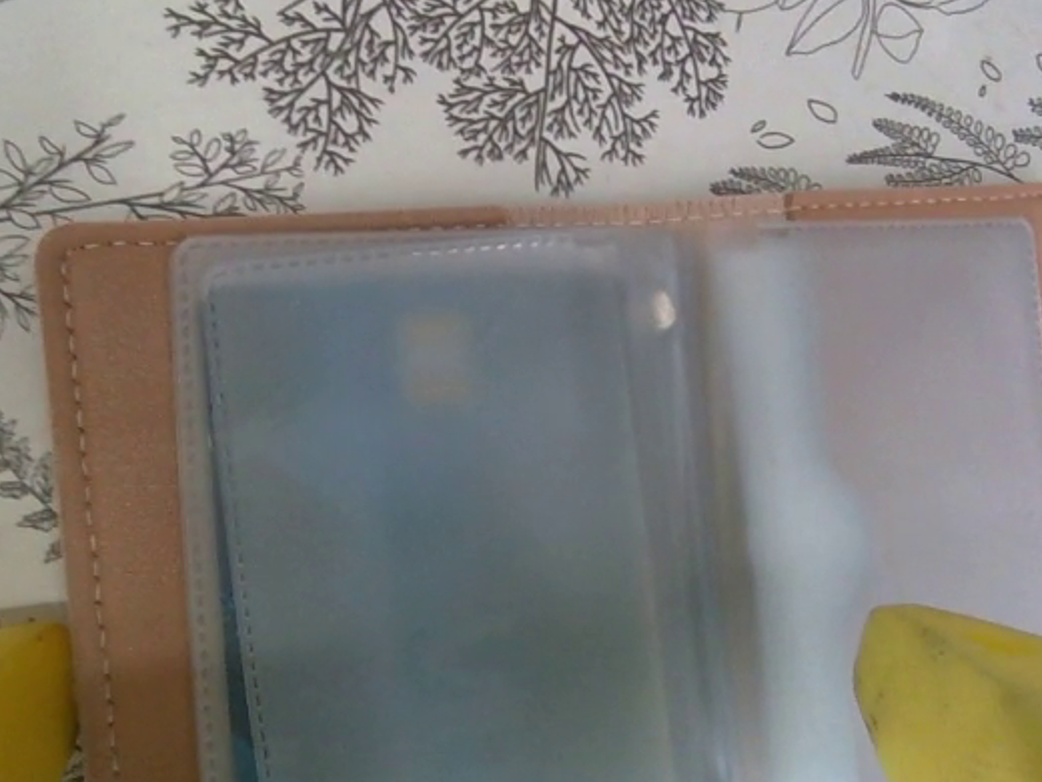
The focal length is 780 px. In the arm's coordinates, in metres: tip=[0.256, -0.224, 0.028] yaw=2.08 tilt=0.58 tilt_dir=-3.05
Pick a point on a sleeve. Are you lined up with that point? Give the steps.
Sleeve: at (427, 570)
Where the gripper would land: (444, 631)
Error right in the picture ≈ -0.002 m
Error up in the picture ≈ 0.008 m
Picture right, in the arm's axes = (cos(yaw), sin(yaw)) = (cos(2.08), sin(2.08)) = (-0.487, 0.873)
Picture up, in the arm's axes = (-sin(yaw), cos(yaw)) = (-0.873, -0.487)
Move = error right × picture right + error up × picture up = -0.002 × (-0.487, 0.873) + 0.008 × (-0.873, -0.487) = (-0.006, -0.006) m
Goal = tip + move = (0.256, -0.224) + (-0.006, -0.006) = (0.250, -0.230) m
Length of the move = √((-0.006)² + (-0.006)²) = 0.008 m
Lined up (within 0.02 m)? 0.008 < 0.02, so yes
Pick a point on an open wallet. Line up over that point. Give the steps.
Open wallet: at (606, 550)
Where the gripper would land: (444, 631)
Error right in the picture ≈ 0.025 m
Error up in the picture ≈ 0.009 m
Picture right, in the arm's axes = (cos(yaw), sin(yaw)) = (cos(2.08), sin(2.08)) = (-0.487, 0.873)
Picture up, in the arm's axes = (-sin(yaw), cos(yaw)) = (-0.873, -0.487)
Move = error right × picture right + error up × picture up = 0.025 × (-0.487, 0.873) + 0.009 × (-0.873, -0.487) = (-0.020, 0.017) m
Goal = tip + move = (0.256, -0.224) + (-0.020, 0.017) = (0.236, -0.207) m
Length of the move = √((-0.020)² + 0.017²) = 0.026 m
Lined up before moving (within 0.02 m)? 0.026 ≥ 0.02, so no
